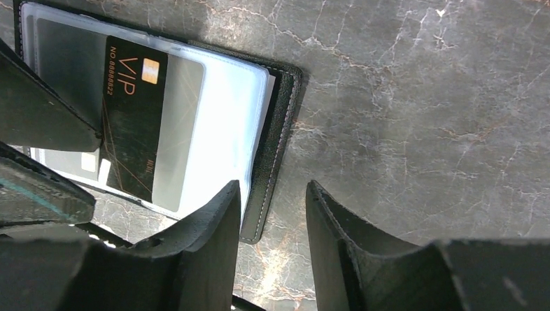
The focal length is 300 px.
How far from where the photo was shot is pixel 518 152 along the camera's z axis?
13.7 centimetres

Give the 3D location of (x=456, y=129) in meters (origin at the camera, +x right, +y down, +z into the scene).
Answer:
(0.084, -0.012, 0.139)

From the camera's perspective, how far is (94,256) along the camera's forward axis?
0.034m

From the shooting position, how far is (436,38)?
0.128 m

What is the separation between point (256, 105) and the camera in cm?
14.4

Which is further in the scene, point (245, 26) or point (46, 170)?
point (245, 26)

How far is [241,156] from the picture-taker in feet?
0.507

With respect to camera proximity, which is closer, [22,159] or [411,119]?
[22,159]

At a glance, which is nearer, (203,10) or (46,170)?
(46,170)

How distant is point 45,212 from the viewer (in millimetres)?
118

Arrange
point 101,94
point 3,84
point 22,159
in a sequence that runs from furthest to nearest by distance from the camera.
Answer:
point 101,94
point 3,84
point 22,159

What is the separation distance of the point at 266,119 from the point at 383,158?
0.062 m

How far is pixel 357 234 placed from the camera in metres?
0.082

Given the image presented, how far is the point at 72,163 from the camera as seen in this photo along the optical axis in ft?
0.587

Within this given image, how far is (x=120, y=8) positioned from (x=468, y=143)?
0.182 m

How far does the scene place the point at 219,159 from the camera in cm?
15.7

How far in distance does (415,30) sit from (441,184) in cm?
7.4

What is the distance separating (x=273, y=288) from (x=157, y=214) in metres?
0.086

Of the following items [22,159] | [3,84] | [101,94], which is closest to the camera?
[22,159]

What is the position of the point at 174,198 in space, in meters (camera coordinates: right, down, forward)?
(-0.057, 0.024, 0.171)

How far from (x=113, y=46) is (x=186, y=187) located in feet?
0.264

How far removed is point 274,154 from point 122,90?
0.278ft

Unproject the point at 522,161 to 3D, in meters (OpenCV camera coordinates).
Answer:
(0.114, 0.003, 0.137)
